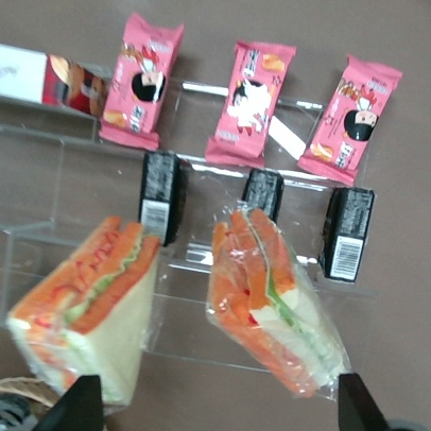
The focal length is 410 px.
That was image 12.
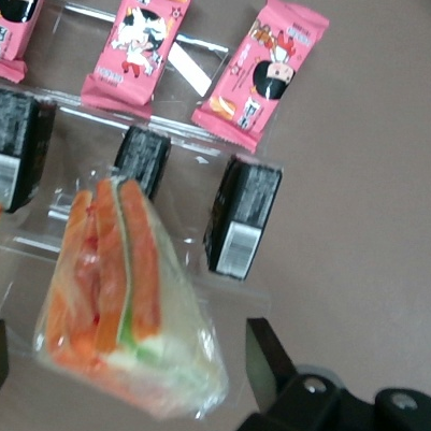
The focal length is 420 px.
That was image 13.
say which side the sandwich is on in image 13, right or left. left
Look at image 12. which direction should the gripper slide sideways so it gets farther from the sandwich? right
